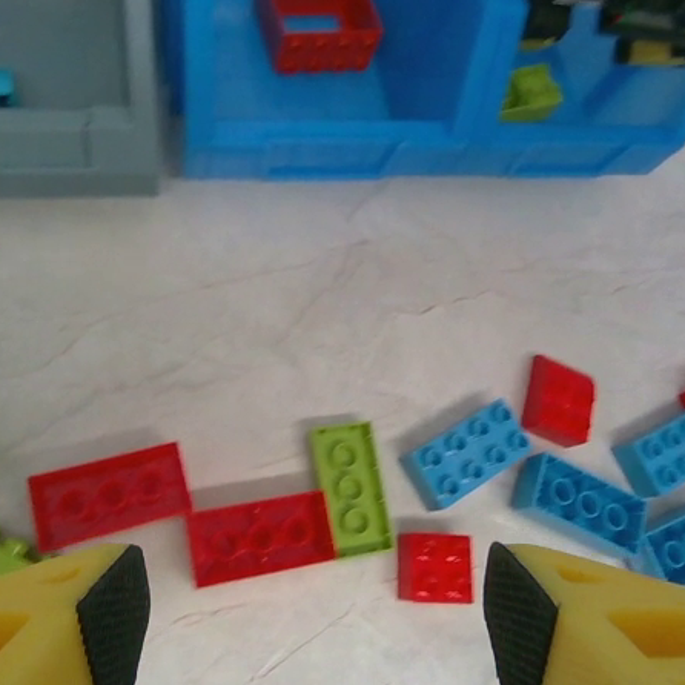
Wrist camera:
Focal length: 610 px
Which side of the blue brick seen at (483, 446), right or left from the camera's view, is nearer to the long lime brick seen at (343, 450) for a hand to reach in?
1) left
2) right
1

In 'from the camera, the long lime brick seen at (343, 450) is on the ___ of the blue brick seen at (483, 446)', which option is correct, left or right?
1) right
2) left
2

